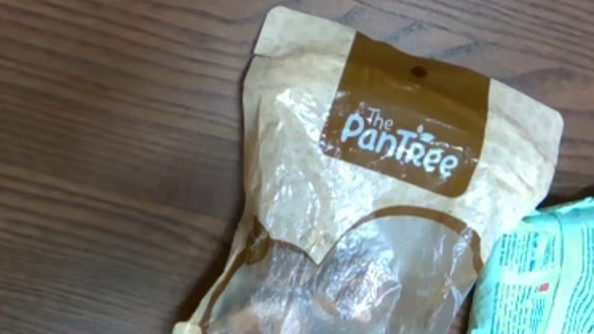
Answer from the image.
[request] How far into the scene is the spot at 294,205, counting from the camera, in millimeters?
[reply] 239 mm
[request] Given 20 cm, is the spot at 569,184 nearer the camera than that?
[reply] no
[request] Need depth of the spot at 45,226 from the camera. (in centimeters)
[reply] 25.1 cm
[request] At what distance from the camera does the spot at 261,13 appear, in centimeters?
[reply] 25.5 cm
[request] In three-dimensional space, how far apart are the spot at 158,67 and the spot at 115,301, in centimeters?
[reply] 12.3 cm
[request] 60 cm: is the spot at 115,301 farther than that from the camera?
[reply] no
